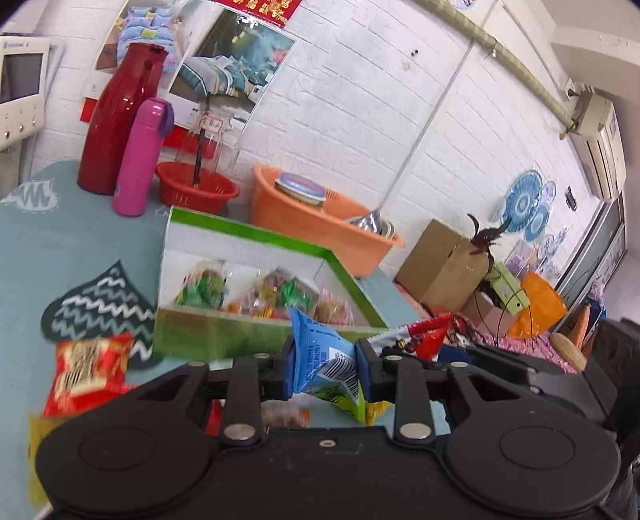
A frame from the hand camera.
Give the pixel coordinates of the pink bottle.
(140, 156)
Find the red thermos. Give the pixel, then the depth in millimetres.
(120, 116), 366mm
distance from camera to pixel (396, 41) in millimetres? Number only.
564
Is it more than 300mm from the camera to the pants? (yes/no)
Not in this picture
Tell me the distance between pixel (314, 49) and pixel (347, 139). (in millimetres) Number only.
247
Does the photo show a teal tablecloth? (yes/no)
Yes
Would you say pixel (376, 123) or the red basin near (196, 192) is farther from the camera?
pixel (376, 123)
